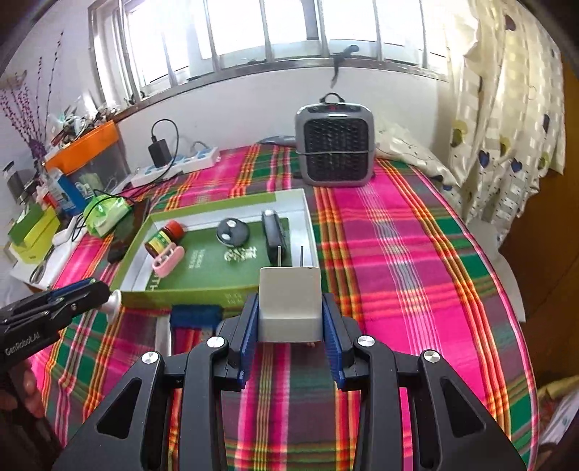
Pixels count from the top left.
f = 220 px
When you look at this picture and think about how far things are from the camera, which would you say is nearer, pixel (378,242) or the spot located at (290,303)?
The spot located at (290,303)
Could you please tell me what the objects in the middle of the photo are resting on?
A table with a colourful plaid cloth.
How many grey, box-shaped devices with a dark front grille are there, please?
Just one.
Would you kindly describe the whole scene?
A table by a row of bright windows is covered with a pink, green and yellow plaid cloth. On it are a shallow white-edged tray with a green base holding several small items, and a grey device with a grille behind it. Black gripper arms reach in from the bottom, the left side of the table has more clutter, and a patterned curtain hangs on the right.
